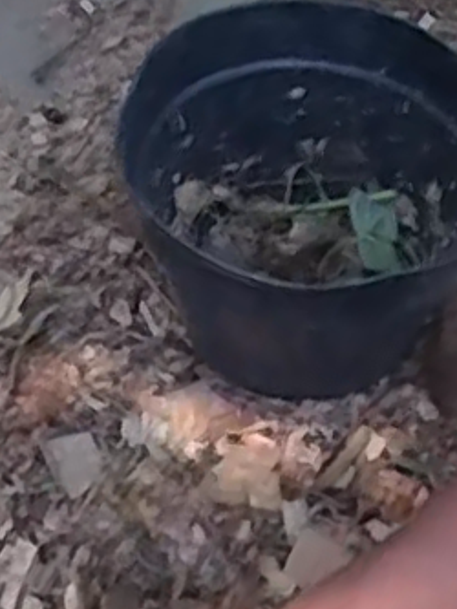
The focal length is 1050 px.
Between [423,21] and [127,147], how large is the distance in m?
0.392

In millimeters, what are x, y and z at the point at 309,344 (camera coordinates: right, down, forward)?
(44, 21, 578)

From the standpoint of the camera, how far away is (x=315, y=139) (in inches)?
27.74

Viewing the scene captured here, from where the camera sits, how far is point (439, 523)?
0.346 meters

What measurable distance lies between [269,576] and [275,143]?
0.301 m

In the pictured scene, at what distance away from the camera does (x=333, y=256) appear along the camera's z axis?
0.637 m

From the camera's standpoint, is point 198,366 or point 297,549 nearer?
point 297,549

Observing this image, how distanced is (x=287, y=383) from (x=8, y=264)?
0.207m

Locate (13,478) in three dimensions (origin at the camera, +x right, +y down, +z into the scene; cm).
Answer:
(-10.4, 8.3, 54.8)

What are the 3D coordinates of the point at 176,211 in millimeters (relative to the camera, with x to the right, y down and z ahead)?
(-33, -59, 666)

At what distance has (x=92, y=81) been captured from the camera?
0.893m

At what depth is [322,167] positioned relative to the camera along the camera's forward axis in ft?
2.342

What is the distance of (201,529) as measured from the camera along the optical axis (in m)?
0.550

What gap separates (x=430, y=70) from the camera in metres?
0.626

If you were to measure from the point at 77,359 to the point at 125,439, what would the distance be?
0.068 metres

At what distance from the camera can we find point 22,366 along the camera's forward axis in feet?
2.079

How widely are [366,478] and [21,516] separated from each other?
182 millimetres

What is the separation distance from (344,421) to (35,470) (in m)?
0.180

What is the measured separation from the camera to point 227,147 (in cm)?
70.3

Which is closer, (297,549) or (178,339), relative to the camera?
(297,549)
